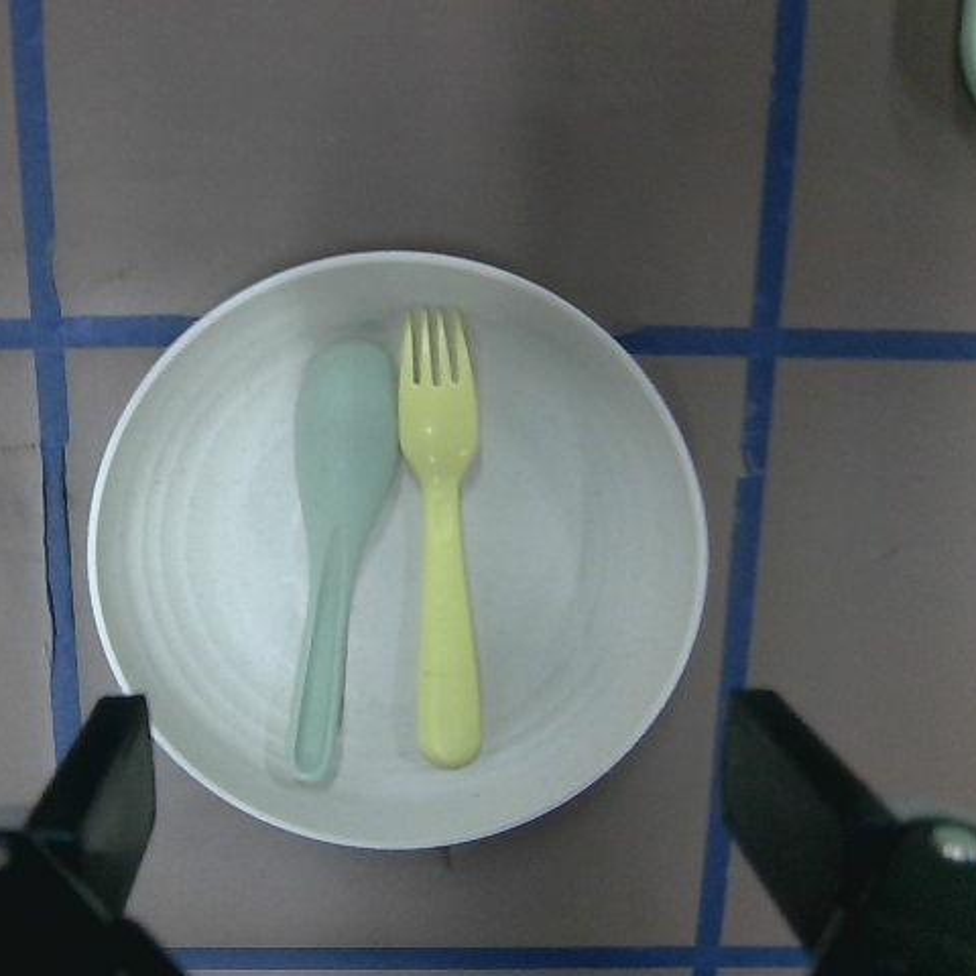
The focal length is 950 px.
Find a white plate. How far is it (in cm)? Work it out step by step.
Location: (586, 523)
Edges: (233, 297), (560, 804)
Size in the image = √((560 - 233)² + (804 - 297)²) = 603 px
Real size ≈ 20.0 cm
Distance = focal length × real size / size in the image = 950 × 20.0 / 603 = 31.5 cm
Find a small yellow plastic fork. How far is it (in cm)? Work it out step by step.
Location: (438, 385)
Edges: (438, 312), (441, 765)
Size in the image = √((441 - 438)² + (765 - 312)²) = 453 px
Real size ≈ 15.8 cm
Distance = focal length × real size / size in the image = 950 × 15.8 / 453 = 33.1 cm
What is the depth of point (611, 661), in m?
0.343
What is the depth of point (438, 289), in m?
0.306
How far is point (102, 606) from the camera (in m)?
0.310
